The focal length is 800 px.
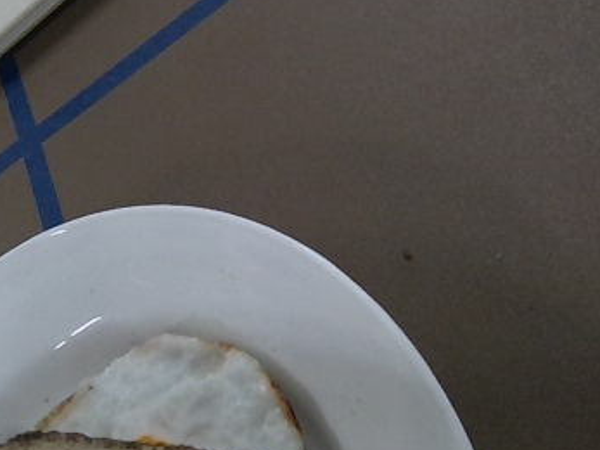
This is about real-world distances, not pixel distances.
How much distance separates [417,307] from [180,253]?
0.069 meters

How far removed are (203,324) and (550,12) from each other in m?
0.142

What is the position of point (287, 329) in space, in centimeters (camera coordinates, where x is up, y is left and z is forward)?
(-2.7, 0.3, 20.8)

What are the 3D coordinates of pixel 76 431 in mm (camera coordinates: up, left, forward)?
(-58, 63, 220)

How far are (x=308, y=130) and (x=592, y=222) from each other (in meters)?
0.097

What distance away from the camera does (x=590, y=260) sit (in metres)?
0.215

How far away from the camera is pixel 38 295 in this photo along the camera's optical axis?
242 millimetres

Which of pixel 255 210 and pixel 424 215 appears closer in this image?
pixel 424 215

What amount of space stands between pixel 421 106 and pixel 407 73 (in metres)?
0.014

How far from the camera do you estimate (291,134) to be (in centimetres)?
27.3

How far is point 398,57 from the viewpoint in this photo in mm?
269

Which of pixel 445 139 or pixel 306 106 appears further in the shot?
pixel 306 106

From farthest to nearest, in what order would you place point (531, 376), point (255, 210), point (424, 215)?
point (255, 210)
point (424, 215)
point (531, 376)

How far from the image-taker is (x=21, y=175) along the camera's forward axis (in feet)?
1.049

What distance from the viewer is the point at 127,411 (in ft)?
0.711

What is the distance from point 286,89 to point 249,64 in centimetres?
2.1

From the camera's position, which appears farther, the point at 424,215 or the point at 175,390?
the point at 424,215

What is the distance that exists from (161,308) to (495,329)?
0.093 m

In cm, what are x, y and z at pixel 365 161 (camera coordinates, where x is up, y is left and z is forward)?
(2.0, -2.1, 25.7)

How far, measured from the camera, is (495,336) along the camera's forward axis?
21.8 centimetres

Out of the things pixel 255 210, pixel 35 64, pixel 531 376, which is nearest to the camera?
pixel 531 376

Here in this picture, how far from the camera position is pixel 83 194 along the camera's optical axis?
301 millimetres

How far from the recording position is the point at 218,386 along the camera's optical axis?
8.25 inches
